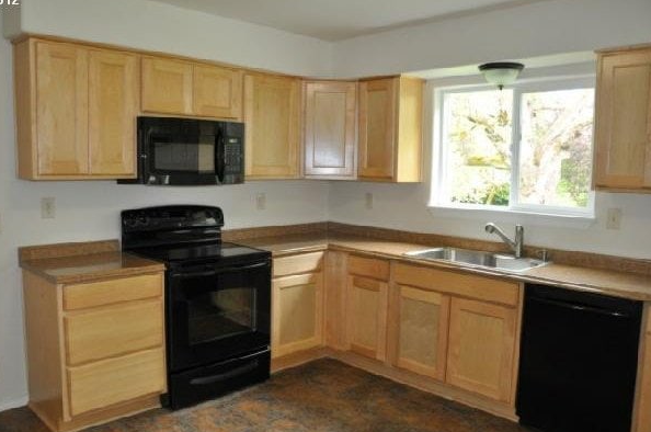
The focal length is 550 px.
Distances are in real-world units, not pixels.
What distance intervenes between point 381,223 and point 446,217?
59 centimetres

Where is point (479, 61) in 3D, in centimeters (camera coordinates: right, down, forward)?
(94, -94, 337)

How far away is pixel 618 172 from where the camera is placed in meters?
2.86

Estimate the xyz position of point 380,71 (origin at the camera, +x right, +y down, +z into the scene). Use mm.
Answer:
(391, -1018, 3905)

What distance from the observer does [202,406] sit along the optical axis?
10.5ft

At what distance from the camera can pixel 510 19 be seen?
10.6 feet

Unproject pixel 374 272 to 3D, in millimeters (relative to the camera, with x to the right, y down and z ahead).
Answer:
(326, 378, 3683)

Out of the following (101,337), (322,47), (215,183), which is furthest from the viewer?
(322,47)

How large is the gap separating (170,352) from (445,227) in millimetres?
2069

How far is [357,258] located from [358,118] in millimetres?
1048

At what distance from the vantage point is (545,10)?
3.09 meters

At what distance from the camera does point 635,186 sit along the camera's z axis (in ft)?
9.25

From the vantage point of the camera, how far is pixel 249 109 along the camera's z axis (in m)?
3.74

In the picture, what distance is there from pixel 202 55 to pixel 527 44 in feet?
6.35

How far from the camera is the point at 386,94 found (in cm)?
391

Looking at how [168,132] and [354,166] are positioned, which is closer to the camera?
[168,132]

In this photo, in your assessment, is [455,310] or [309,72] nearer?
[455,310]

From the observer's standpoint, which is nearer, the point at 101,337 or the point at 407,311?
the point at 101,337

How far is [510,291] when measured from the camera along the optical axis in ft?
9.93

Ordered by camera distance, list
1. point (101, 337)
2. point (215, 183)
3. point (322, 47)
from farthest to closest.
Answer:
point (322, 47)
point (215, 183)
point (101, 337)

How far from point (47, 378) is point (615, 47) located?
3.44 m

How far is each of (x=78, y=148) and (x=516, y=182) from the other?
2.72m

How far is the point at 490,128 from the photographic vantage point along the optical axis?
3850mm
